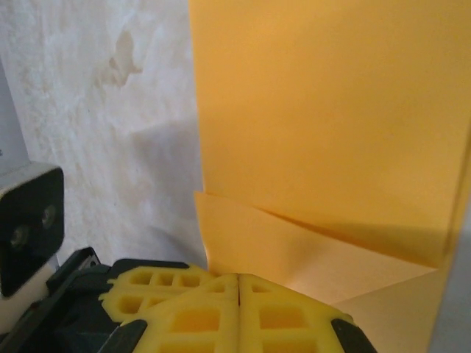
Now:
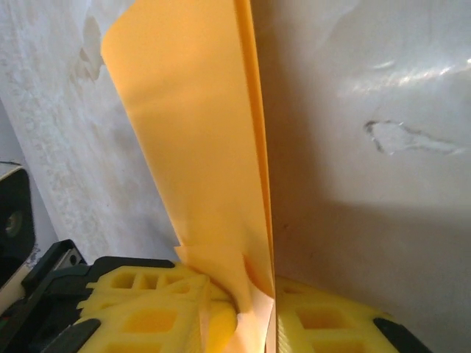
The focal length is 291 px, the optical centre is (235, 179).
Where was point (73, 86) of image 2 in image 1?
[96, 90]
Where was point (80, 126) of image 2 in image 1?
[98, 127]
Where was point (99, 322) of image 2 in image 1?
on the gripper
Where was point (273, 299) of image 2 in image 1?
moved
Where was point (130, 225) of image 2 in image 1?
[136, 224]
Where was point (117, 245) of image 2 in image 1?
[118, 245]
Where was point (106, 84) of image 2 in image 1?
[132, 91]
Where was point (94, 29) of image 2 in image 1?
[128, 42]
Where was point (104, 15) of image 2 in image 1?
[140, 31]
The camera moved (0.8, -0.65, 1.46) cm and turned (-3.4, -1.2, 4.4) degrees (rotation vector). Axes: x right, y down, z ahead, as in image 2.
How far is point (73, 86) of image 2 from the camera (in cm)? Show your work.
Match in image 1: (96, 90)
Lens distortion: small
With the camera's turn undone = (96, 90) rotated by (3.4, 1.2, -4.4) degrees = (94, 83)
Parallax in x = 94 − 73 = 21 px
Pixels from centre = 94 − 235 = -141 px
Depth = (focal length × move right − pixels from centre × move ahead) ÷ parallax = (291 × 0.8 − (-141) × 1.46) ÷ 21 = (232.8 − (-205.86)) ÷ 21 = 438.66 ÷ 21 = 20.9 cm
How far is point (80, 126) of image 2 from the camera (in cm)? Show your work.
Match in image 1: (98, 127)
Lens distortion: small
With the camera's turn undone = (98, 127) rotated by (3.4, 1.2, -4.4) degrees = (100, 120)
Parallax in x = 100 − 80 = 20 px
Pixels from centre = 100 − 235 = -135 px
Depth = (focal length × move right − pixels from centre × move ahead) ÷ parallax = (291 × 0.8 − (-135) × 1.46) ÷ 20 = (232.8 − (-197.1)) ÷ 20 = 429.9 ÷ 20 = 21.5 cm
